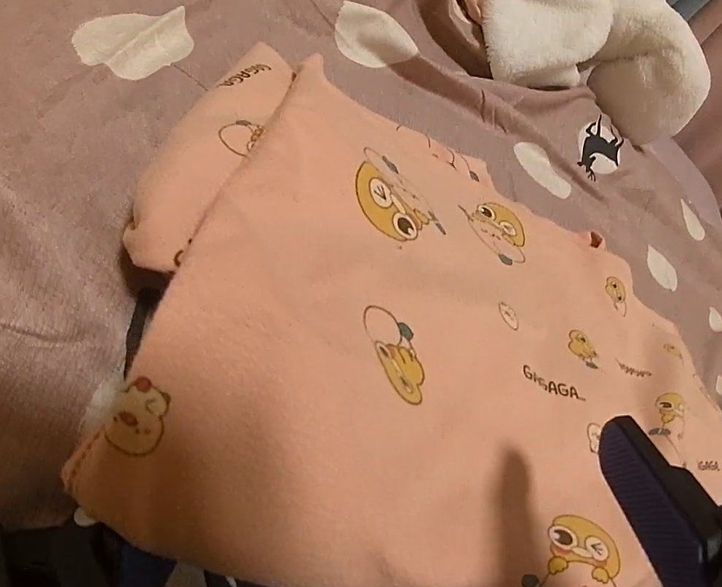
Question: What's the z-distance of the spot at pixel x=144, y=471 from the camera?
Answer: 6.4 centimeters

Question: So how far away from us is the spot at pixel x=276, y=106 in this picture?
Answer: 14.4 centimeters

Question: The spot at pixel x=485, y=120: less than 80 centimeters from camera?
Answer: yes

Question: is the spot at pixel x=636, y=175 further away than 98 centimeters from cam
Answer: no

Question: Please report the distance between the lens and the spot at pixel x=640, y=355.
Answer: 21.7 centimeters

